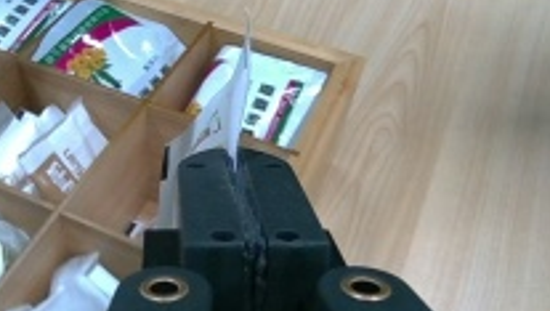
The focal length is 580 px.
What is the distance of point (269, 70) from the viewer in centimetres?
29.6

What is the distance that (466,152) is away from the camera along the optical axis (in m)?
0.377

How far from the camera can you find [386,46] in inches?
17.65

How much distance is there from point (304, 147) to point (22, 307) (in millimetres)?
129

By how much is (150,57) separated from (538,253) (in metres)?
0.231

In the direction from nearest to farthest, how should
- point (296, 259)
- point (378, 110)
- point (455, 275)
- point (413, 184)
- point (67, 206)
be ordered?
point (296, 259) → point (67, 206) → point (455, 275) → point (413, 184) → point (378, 110)

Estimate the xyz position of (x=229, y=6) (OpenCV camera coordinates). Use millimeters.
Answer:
(-37, -115, 462)

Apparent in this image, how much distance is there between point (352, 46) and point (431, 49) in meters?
0.059

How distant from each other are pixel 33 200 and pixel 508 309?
233 millimetres

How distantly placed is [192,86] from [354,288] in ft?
0.769

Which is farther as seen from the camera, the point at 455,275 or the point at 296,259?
the point at 455,275

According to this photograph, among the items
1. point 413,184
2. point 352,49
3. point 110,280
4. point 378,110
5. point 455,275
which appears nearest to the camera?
point 110,280

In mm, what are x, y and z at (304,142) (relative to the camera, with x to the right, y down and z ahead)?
(11, -5, 250)

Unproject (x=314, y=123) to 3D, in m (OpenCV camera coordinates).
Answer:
(0.016, -0.013, 0.259)

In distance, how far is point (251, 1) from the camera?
47.0 cm

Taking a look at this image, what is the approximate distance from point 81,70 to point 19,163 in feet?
0.224

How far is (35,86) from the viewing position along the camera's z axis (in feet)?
0.877

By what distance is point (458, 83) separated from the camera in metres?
0.427

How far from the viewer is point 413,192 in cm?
34.5

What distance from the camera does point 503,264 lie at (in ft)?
1.042

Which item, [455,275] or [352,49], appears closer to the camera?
[455,275]

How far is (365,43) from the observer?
0.447 metres
